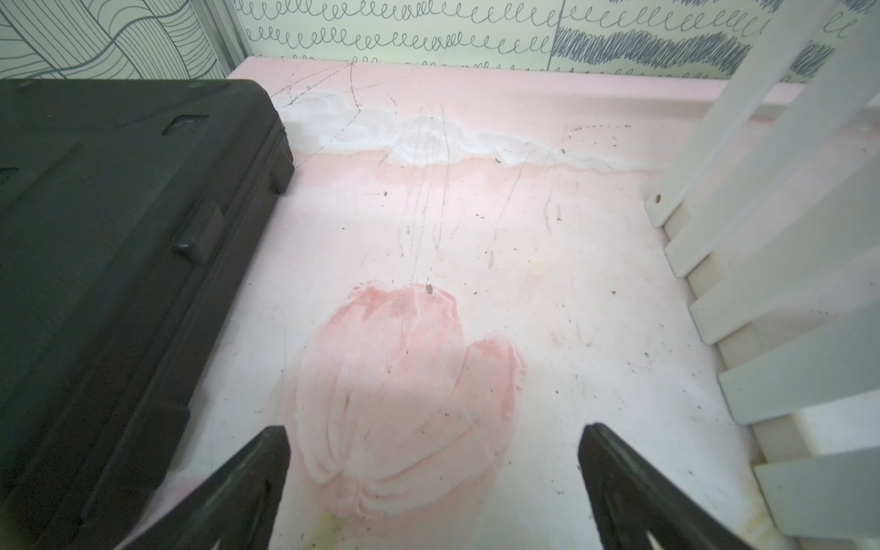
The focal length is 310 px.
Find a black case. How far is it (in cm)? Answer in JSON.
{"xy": [145, 173], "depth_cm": 14.6}
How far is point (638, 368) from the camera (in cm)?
15.6
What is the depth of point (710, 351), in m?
0.161
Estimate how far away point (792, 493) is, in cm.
11.7
